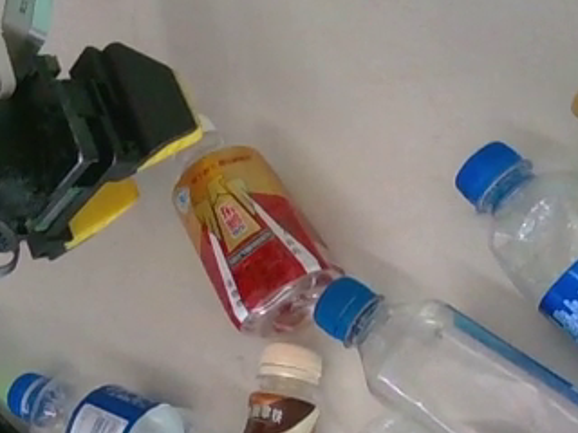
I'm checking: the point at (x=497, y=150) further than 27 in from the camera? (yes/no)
No
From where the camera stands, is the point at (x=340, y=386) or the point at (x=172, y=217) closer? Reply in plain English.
Of the point at (x=340, y=386) and the point at (x=172, y=217), the lower depth value goes to the point at (x=340, y=386).
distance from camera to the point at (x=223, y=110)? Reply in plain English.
The distance between the lens and the point at (x=223, y=110) is 17.9 in.
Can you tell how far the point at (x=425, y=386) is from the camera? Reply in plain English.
Along the camera's viewing axis, the point at (x=425, y=386) is 12.2 in out.
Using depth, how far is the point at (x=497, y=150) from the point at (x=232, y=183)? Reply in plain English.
As the crow flies, the point at (x=497, y=150) to the point at (x=232, y=183) is 5.0 in.
